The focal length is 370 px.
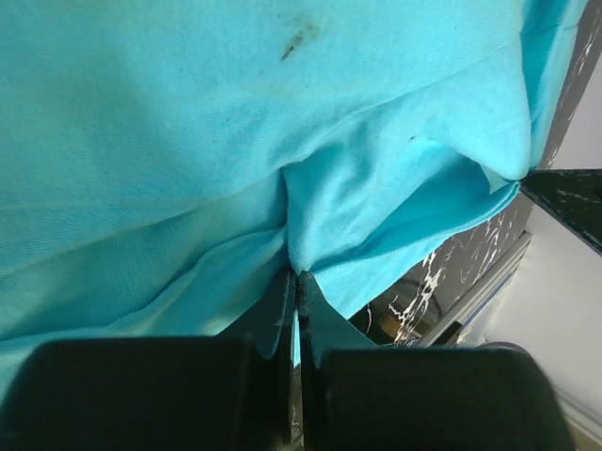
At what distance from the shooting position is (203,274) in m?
0.120

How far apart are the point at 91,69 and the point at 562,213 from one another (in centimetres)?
22.8

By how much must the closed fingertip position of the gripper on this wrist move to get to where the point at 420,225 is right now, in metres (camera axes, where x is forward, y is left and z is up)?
(0.032, -0.060, 0.021)

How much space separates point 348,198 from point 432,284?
229mm

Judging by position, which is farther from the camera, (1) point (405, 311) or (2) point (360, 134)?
(1) point (405, 311)

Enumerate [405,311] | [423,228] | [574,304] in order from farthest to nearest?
[574,304] > [405,311] > [423,228]

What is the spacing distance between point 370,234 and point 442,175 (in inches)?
2.22

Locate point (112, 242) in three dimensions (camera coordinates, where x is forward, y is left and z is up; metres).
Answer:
(0.096, 0.050, -0.004)

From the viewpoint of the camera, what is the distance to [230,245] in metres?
0.123

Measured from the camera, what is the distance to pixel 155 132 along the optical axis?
8.5 centimetres

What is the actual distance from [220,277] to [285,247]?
0.027m

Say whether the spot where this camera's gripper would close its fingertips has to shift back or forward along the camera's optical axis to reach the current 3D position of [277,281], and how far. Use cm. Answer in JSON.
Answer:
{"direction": "back", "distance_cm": 2.4}

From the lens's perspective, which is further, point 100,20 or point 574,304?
point 574,304

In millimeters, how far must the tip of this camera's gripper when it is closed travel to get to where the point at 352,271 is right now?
26

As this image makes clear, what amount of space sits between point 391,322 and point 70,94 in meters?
0.283

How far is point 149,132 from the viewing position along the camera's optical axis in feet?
0.278

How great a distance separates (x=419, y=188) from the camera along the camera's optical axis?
0.595 ft

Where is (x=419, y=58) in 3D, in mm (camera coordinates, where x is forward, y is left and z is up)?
(111, -35, 52)

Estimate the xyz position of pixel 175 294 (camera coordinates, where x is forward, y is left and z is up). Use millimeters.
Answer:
(113, 39, -20)

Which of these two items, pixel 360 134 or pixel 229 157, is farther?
pixel 360 134

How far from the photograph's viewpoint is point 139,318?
107mm

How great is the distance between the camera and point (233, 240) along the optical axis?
0.124m

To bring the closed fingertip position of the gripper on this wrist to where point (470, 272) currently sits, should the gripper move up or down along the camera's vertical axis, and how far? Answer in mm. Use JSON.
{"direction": "down", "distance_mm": 30}

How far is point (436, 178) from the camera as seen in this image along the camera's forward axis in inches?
7.33

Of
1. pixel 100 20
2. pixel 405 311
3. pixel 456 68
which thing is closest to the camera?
pixel 100 20

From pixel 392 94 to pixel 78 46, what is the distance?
0.085 m

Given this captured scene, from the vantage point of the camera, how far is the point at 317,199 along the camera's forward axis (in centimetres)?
12.5
